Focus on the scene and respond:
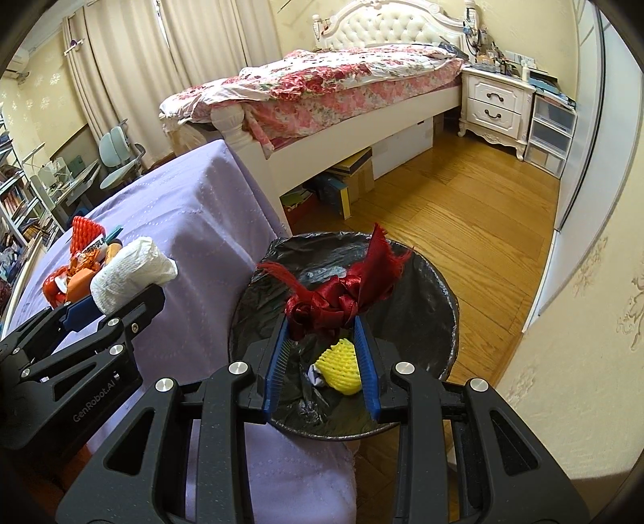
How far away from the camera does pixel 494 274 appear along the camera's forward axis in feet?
2.49

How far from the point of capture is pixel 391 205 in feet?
3.55

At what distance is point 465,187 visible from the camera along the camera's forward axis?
3.610 ft

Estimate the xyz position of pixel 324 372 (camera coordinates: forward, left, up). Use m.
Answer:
(0.286, -0.002, -0.139)

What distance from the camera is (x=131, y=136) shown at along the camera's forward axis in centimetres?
184.8

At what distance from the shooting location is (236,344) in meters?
0.28

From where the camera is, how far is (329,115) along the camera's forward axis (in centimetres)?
78.9

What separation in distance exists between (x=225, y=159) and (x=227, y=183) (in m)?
0.05

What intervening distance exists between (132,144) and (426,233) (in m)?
2.69

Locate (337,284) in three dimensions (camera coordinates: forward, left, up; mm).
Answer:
(125, -7, -12)

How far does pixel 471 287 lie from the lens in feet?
2.46

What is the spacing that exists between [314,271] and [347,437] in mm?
225

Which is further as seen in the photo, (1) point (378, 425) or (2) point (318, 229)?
(2) point (318, 229)

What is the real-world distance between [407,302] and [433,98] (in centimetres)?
140.0

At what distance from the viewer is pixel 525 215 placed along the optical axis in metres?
0.90

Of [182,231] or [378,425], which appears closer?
[378,425]

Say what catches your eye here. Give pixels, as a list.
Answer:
- yellow foam net (340, 365)

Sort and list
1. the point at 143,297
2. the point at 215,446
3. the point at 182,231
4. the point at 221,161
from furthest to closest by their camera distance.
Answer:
the point at 221,161 > the point at 182,231 > the point at 143,297 > the point at 215,446
